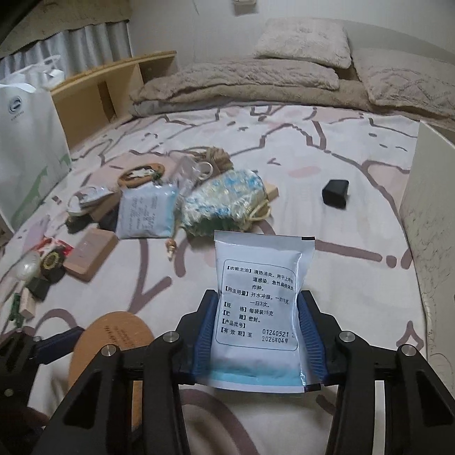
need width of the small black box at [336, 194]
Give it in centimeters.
3 cm
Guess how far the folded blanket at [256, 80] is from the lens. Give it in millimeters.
Roughly 589 mm from the viewpoint.
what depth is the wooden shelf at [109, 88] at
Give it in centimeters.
Around 71 cm.
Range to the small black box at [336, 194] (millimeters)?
Around 221 mm.
